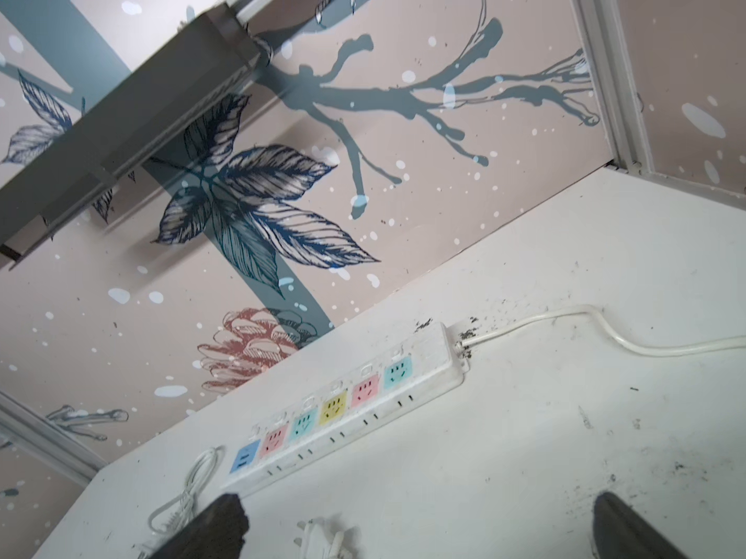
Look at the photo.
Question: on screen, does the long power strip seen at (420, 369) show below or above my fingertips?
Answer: The long power strip seen at (420, 369) appears above the fingertips in the photo.

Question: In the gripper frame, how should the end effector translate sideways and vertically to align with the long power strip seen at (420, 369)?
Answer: You'd move 0.7 centimeters to the right and 12.5 centimeters down.

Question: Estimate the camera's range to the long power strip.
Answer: It's about 35.7 centimeters away.

